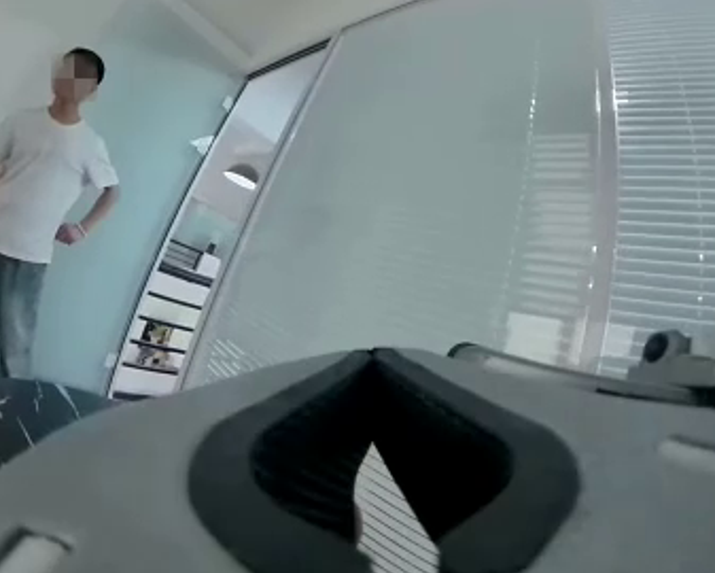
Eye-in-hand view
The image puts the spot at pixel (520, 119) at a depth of 0.61m.
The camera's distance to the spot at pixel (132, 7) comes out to 1.18m.
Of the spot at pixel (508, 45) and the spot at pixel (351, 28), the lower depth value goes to the spot at pixel (508, 45).
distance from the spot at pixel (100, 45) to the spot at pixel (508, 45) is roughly 2.03m
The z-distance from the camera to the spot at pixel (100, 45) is 1.16m.
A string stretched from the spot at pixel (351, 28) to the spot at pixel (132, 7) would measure 1.36m.
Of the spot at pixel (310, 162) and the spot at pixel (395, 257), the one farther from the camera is the spot at pixel (310, 162).
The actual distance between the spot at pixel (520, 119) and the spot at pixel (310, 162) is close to 0.70m.
